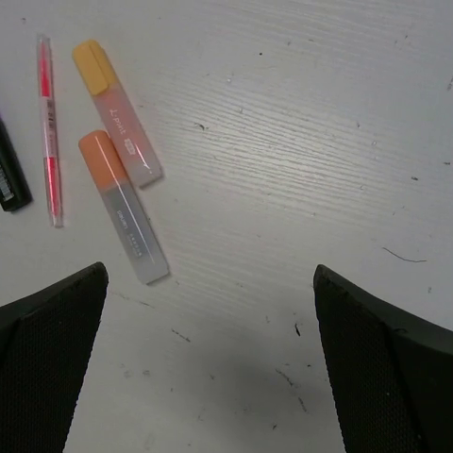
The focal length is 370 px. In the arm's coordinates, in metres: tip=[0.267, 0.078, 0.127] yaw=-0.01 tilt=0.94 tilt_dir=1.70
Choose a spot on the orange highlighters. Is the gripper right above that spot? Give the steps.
Orange highlighters: at (115, 113)
Where the gripper would land: (247, 262)
Offset right in the image ≈ -0.095 m
Offset up in the image ≈ 0.107 m
Image right, in the arm's axes = (cos(yaw), sin(yaw)) = (cos(-0.01), sin(-0.01)) = (1.000, -0.010)
Image up, in the arm's axes = (-sin(yaw), cos(yaw)) = (0.010, 1.000)
Move = offset right × image right + offset up × image up = -0.095 × (1.000, -0.010) + 0.107 × (0.010, 1.000) = (-0.094, 0.108) m
New position = tip + move = (0.267, 0.078) + (-0.094, 0.108) = (0.173, 0.186) m
Distance to move = √((-0.094)² + 0.108²) = 0.143 m
Lined up (within 0.02 m)? 0.143 ≥ 0.02, so no
